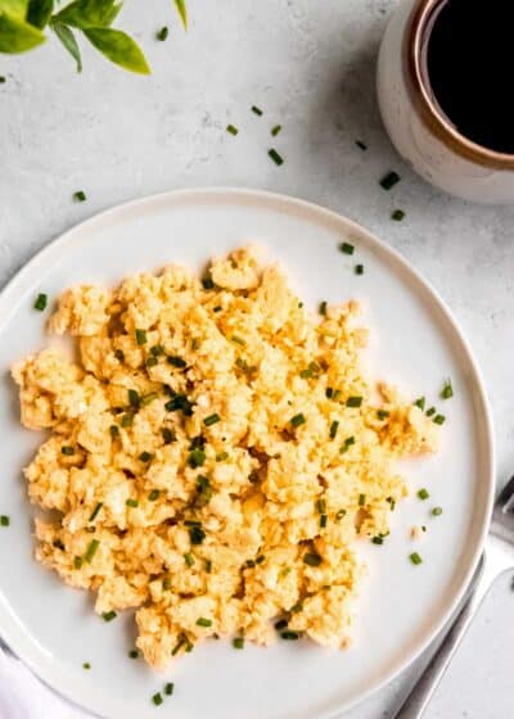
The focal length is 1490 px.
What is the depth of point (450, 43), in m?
0.908
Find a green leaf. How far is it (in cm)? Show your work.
Pixel: (118, 48)
Edges: (89, 28), (149, 69)
Span in the image = √((149 - 89)² + (69 - 28)²) = 73 px
Physical span ≈ 3.0 cm
Depth = focal length · physical span / span in the image = 1490 · 3.0 / 73 = 61.2 cm
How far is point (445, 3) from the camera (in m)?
0.899
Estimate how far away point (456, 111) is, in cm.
90.5
